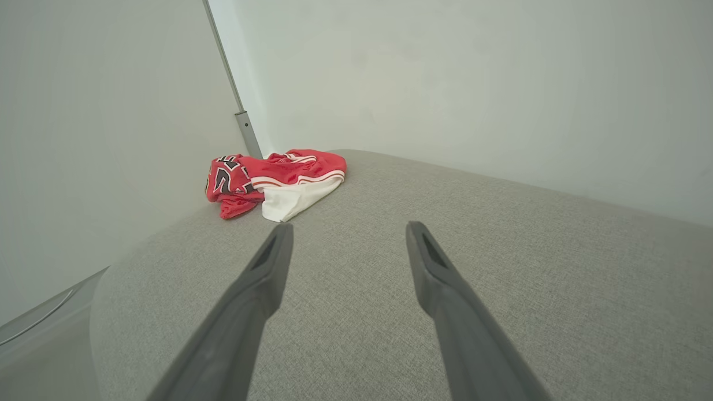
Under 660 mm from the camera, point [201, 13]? No.
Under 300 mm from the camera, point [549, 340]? Yes.
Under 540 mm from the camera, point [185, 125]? No.
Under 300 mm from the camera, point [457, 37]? No.
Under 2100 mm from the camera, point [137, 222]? Yes.
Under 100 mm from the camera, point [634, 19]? No.
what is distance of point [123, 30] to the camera 787 mm.
